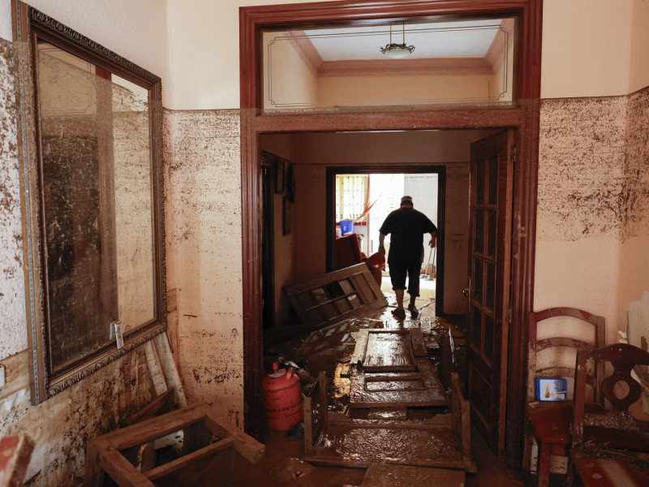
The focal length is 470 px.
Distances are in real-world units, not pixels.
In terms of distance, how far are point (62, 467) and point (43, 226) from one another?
106 centimetres

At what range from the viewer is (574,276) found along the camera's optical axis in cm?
278

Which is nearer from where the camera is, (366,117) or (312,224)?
(366,117)

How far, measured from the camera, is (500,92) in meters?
2.95

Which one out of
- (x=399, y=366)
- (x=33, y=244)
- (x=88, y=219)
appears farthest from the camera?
(x=399, y=366)

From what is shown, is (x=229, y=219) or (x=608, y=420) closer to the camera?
(x=608, y=420)

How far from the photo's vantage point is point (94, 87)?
2.18 metres

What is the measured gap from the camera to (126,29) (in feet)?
8.25

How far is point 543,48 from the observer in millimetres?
2672

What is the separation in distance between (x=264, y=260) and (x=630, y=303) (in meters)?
4.03

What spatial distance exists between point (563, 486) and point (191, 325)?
247cm

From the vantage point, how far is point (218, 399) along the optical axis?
318cm

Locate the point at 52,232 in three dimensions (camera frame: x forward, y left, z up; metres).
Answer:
(1.90, 1.11, 0.04)

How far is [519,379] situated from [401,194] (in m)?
10.4

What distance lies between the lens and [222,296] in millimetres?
3107

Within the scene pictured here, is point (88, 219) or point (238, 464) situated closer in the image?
point (88, 219)

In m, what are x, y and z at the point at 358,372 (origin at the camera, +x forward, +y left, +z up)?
(4.35, -0.32, -1.21)

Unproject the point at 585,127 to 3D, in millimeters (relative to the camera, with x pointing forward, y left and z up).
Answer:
(2693, -1510, 674)

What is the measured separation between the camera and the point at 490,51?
9.91 feet

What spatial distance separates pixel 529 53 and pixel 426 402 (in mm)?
2595

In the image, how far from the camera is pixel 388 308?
7410 mm

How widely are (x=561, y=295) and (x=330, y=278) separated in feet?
13.8

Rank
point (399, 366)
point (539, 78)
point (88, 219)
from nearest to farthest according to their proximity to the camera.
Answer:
point (88, 219), point (539, 78), point (399, 366)
